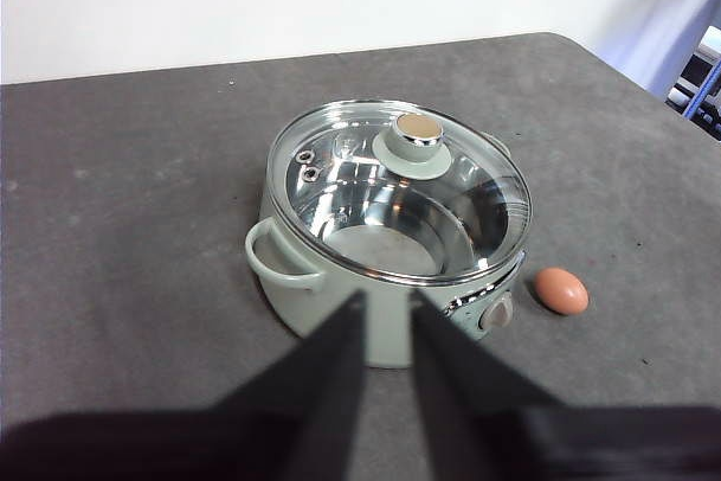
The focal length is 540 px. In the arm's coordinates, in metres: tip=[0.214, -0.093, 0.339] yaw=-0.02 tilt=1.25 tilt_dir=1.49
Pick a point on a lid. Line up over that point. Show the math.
Lid: at (391, 217)
Going straight down, the gripper lands: below the picture
Gap right in the picture ≈ 0.055 m
Gap up in the picture ≈ 0.351 m
Picture right, in the arm's axes = (cos(yaw), sin(yaw)) = (cos(-0.02), sin(-0.02)) = (1.000, -0.020)
Picture up, in the arm's axes = (-sin(yaw), cos(yaw)) = (0.020, 1.000)
Move = gap right × picture right + gap up × picture up = 0.055 × (1.000, -0.020) + 0.351 × (0.020, 1.000) = (0.062, 0.350) m
Goal = tip + move = (0.214, -0.093) + (0.062, 0.350) = (0.276, 0.257) m
Length of the move = √(0.062² + 0.350²) = 0.355 m
Lined up already (within 0.02 m)? 0.355 ≥ 0.02, so no
